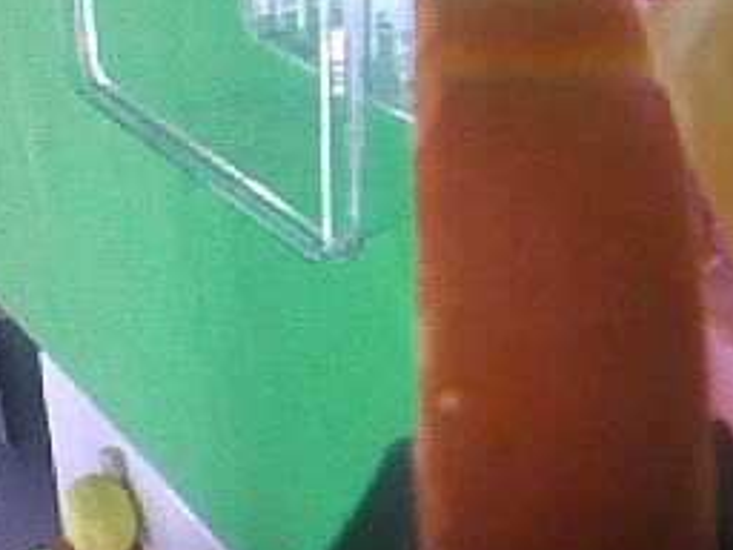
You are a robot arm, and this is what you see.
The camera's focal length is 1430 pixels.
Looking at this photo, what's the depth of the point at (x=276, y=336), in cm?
About 44.6 cm.
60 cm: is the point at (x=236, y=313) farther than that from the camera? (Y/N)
N.
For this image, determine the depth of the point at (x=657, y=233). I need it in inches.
That's 3.4 in.
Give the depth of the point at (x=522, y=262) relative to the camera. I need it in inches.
It's 3.4 in away.
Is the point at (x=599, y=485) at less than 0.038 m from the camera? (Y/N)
N.
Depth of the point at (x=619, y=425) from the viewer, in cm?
It's roughly 8.6 cm from the lens.
